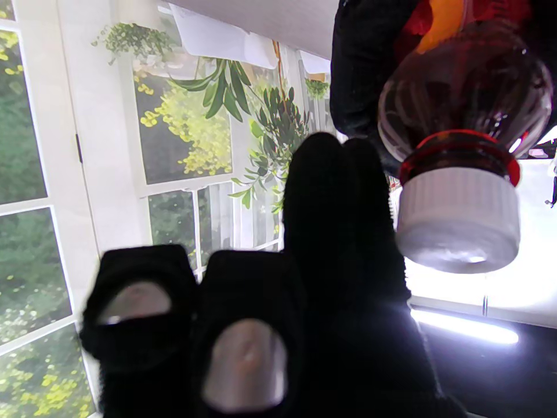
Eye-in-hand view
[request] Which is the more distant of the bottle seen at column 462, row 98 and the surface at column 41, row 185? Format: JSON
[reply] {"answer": "surface at column 41, row 185"}
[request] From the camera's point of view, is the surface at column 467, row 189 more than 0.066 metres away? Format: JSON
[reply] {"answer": true}
